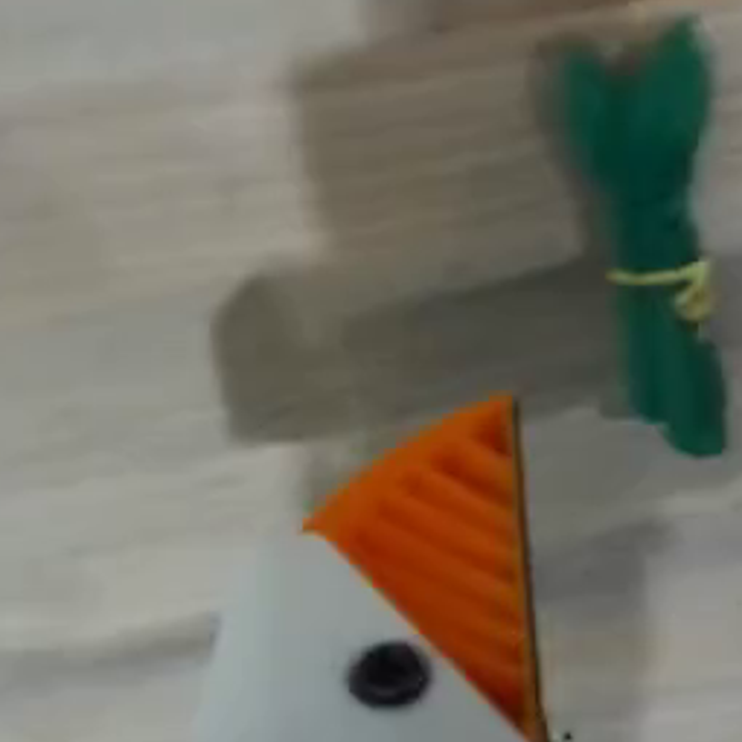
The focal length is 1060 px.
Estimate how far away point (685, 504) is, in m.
0.299
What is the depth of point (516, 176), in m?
0.261
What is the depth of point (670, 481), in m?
0.296
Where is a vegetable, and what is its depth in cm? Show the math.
Pixel: (656, 257)
Opposite edges: (627, 41), (645, 419)
Size in the image = sqrt((645 - 627)**2 + (419 - 41)**2) = 378 px
Actual size ~ 9.4 cm
Depth = focal length * actual size / size in the image = 1060 * 9.4 / 378 = 26.4 cm
